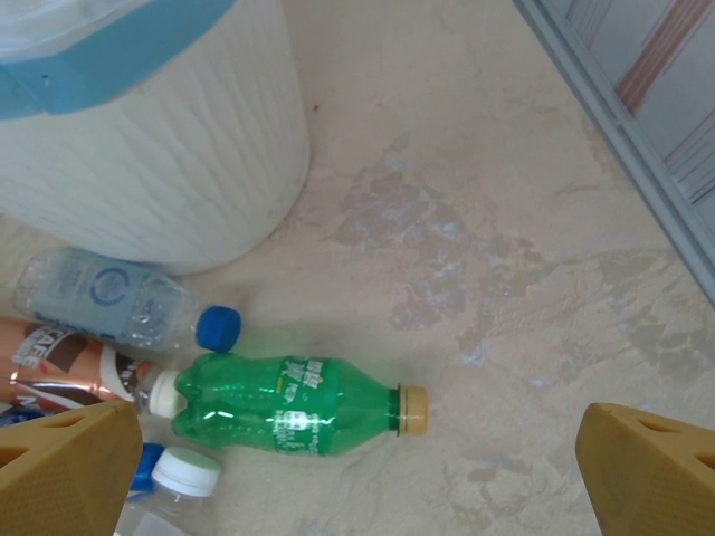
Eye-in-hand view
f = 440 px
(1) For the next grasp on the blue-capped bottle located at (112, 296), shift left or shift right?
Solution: Left.
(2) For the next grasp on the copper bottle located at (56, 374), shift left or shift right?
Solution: Left.
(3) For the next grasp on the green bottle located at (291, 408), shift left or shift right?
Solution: Left.
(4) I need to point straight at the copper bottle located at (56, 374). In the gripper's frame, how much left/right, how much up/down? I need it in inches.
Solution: 8.0in left, 4.9in down.
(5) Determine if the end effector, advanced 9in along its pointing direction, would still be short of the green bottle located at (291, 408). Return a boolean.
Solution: False
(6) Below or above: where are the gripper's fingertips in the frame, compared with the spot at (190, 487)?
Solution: Above.
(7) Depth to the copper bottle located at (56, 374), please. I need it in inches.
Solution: 11.5in.
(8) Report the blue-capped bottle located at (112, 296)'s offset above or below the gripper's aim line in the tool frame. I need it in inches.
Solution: 3.3in down.
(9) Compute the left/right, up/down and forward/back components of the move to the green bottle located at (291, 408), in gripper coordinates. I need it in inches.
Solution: 1.6in left, 4.7in down, 4.9in forward.
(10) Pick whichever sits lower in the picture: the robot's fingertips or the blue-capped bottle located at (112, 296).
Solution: The robot's fingertips.
